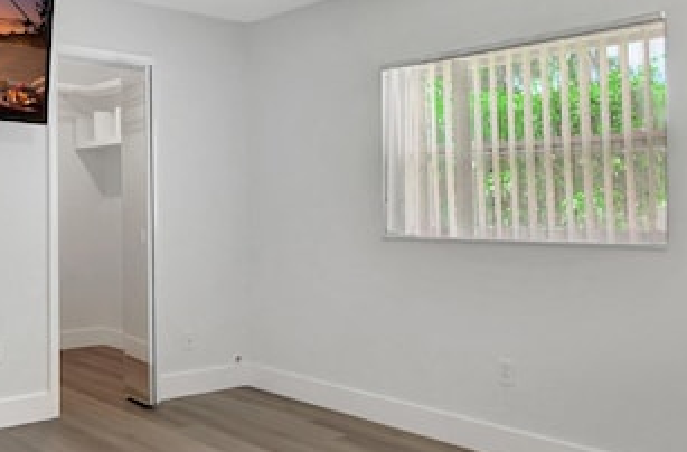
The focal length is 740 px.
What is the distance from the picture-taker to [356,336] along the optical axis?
4.69 metres

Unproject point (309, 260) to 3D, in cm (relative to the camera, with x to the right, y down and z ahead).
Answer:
(-24, 23, 496)

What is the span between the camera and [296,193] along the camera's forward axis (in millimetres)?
5047

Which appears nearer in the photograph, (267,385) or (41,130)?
(41,130)

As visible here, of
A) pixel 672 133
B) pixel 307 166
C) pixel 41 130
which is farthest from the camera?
pixel 307 166

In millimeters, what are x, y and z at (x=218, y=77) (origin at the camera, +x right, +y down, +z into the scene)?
(-902, -1065, 5184)

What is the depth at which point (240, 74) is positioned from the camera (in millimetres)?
5338

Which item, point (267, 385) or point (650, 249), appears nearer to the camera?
point (650, 249)

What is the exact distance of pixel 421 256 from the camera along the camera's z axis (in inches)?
171

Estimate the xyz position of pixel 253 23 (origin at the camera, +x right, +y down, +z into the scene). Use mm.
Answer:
(-661, -1474, 5315)

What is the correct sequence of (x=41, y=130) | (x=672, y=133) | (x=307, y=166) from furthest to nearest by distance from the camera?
(x=307, y=166) > (x=41, y=130) > (x=672, y=133)

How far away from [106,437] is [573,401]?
239 centimetres

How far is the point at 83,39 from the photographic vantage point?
4.35m

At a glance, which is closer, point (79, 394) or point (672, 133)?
point (672, 133)

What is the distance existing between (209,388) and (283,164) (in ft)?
5.37

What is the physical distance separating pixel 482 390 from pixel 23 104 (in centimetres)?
295

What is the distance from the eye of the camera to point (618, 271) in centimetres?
360

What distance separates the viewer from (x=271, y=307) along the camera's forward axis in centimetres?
521

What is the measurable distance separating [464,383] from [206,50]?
278cm

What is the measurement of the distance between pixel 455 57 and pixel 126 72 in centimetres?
216

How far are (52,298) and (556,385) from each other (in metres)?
2.78

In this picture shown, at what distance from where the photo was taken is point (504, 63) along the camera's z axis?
395cm

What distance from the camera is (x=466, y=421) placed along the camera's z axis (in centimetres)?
412
